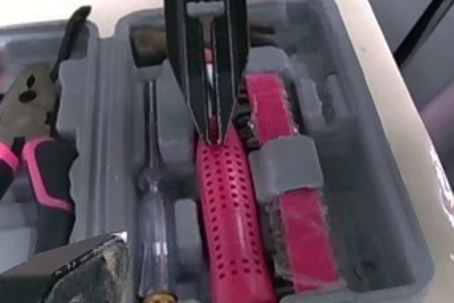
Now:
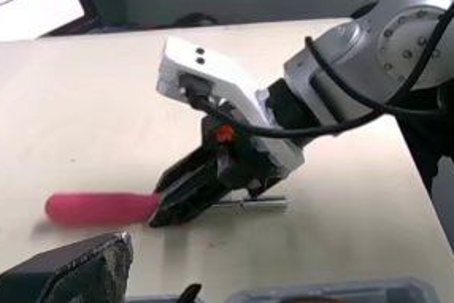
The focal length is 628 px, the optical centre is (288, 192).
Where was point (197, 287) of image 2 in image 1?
[87, 9]
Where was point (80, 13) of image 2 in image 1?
out of view
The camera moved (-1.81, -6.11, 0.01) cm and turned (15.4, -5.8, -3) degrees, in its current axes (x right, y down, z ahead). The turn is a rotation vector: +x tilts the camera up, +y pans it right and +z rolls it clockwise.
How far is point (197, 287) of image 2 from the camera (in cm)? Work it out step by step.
In image 1: (87, 9)
Lens distortion: small
Corrected for the turn = (87, 9) rotated by (-15.4, 5.8, 3) degrees = (167, 177)
Shift in y = 177 - 287 = -110 px
Pixels from centre = 177 - 192 = -15 px
Depth = (focal length * move down - pixels from centre * move ahead) / shift = (628 * (-6.11) - (-15) * 0.01) / (-110) = (-3837.08 - (-0.15)) / (-110) = -3836.93 / (-110) = 34.9 cm
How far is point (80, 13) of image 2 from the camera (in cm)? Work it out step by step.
In image 1: out of view, so can't triangulate
Depth: about 117.6 cm
